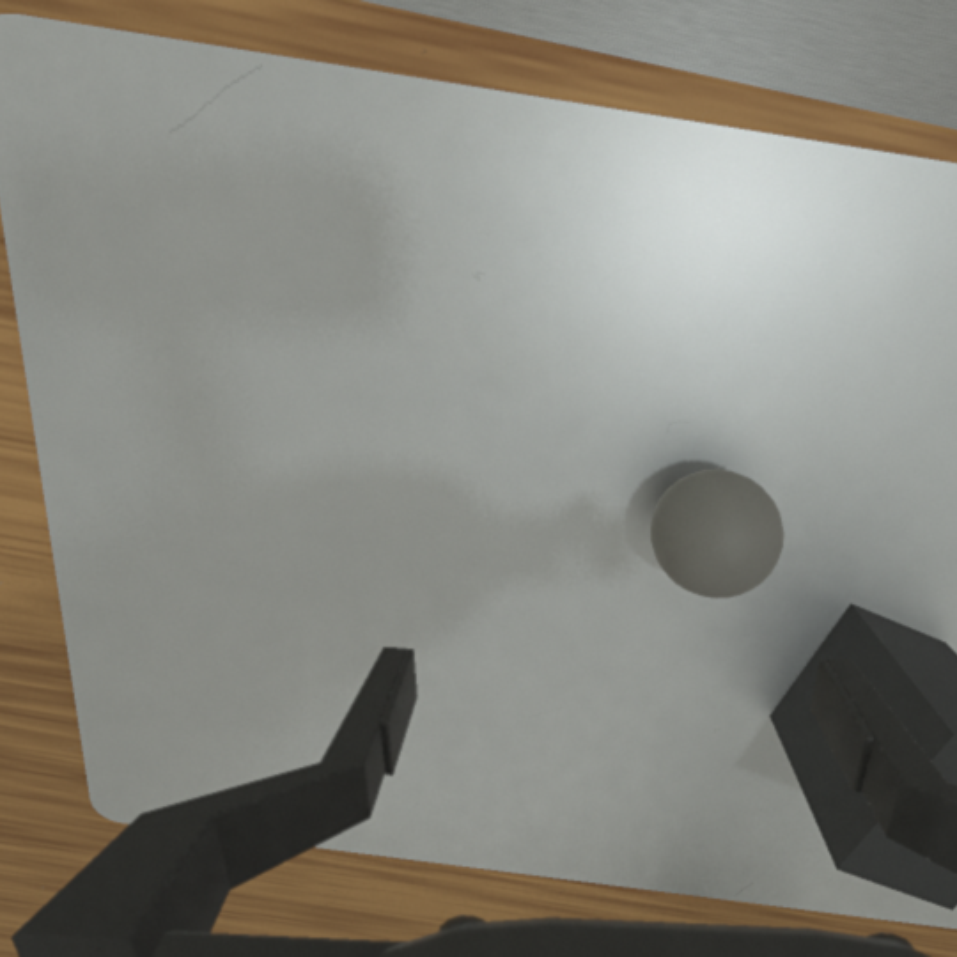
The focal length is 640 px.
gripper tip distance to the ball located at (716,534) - 9.4 cm
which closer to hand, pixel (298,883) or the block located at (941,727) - the block located at (941,727)
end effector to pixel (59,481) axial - 12.2 cm
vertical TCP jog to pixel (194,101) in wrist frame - up by 10.8 cm
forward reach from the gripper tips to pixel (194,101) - 12.3 cm
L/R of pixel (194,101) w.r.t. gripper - left
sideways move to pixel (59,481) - left by 19.5 cm
